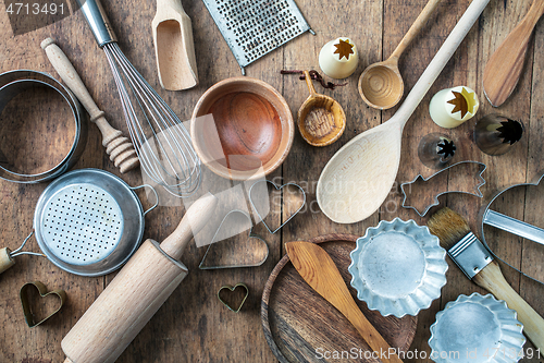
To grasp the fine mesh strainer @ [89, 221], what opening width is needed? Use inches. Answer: About 4.3in.
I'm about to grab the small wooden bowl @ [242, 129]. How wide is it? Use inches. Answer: About 4.2in.
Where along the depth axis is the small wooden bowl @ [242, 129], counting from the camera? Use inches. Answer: About 16.1in.
